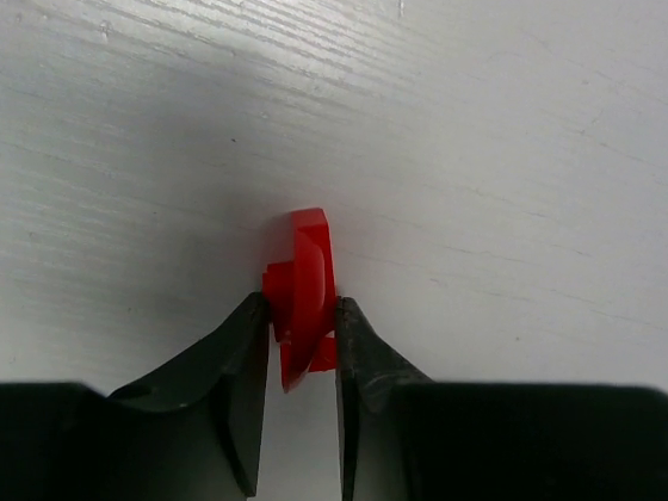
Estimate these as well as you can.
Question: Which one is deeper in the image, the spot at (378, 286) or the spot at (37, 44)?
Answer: The spot at (378, 286).

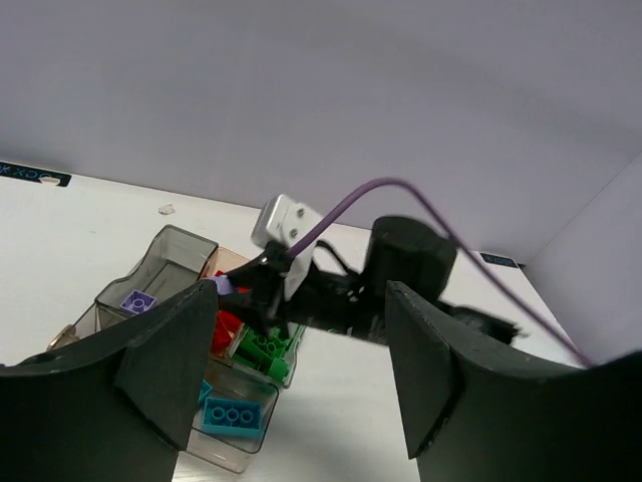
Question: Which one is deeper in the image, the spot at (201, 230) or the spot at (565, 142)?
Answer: The spot at (565, 142).

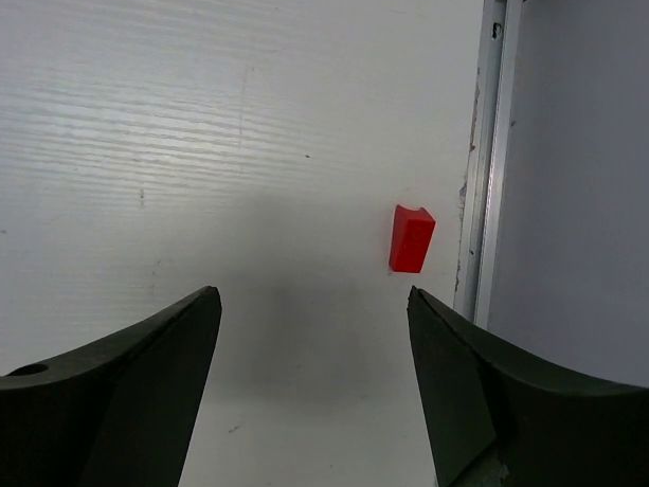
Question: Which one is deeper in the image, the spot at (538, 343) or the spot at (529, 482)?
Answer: The spot at (538, 343).

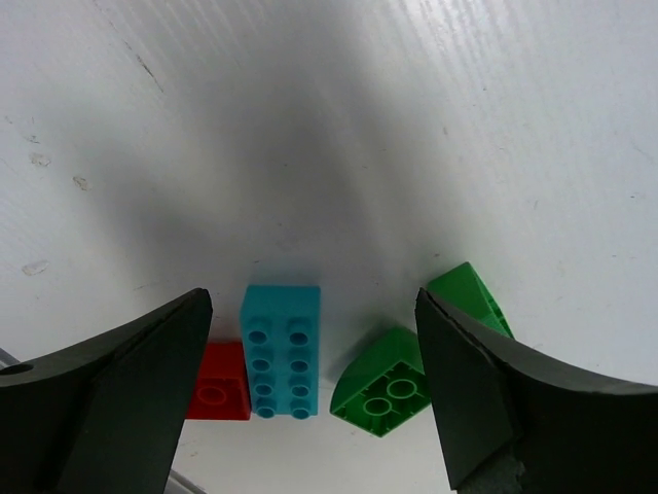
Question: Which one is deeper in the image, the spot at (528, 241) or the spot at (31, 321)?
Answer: The spot at (31, 321).

